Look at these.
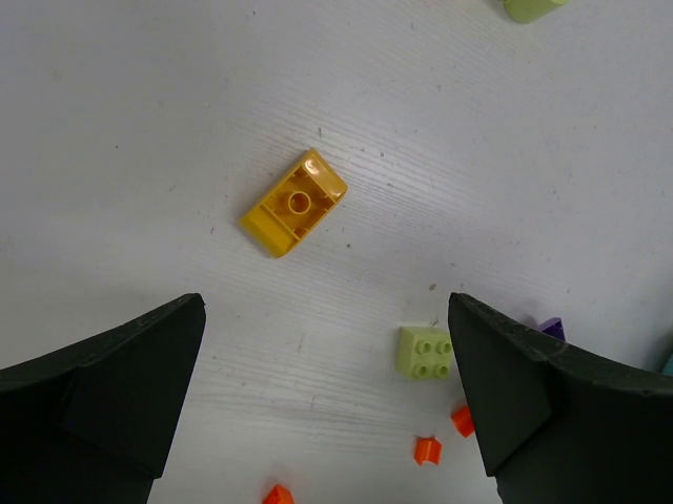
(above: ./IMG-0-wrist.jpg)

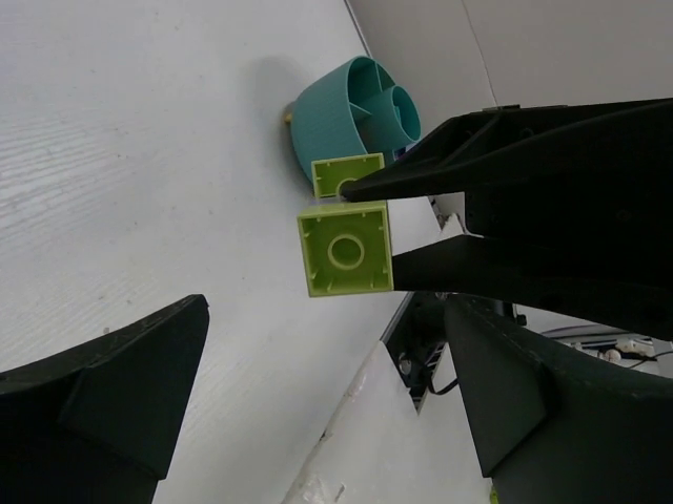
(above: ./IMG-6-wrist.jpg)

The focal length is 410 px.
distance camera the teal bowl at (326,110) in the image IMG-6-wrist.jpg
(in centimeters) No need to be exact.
About 41 centimetres.
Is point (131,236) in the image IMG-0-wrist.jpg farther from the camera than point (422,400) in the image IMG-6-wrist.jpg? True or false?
False.
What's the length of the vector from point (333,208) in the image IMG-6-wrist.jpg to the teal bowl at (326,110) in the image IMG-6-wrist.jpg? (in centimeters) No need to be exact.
About 28 centimetres.
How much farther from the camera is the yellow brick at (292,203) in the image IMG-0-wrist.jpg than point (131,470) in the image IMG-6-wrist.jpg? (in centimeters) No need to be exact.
14 centimetres.
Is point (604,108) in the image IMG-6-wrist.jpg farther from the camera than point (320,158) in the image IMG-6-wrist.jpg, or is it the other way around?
Point (320,158) in the image IMG-6-wrist.jpg.
